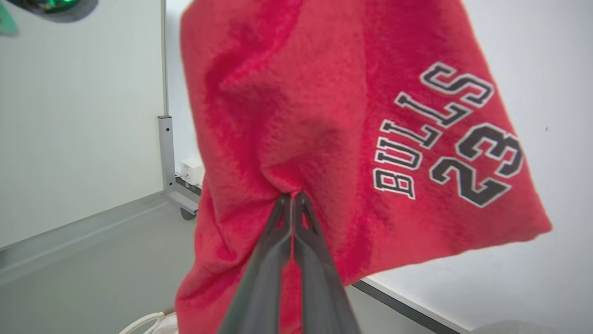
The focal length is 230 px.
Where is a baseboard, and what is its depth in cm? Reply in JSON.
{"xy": [65, 240], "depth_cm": 68.6}
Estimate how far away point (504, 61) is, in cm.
40.4
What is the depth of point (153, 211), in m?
0.92
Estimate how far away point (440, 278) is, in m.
0.60
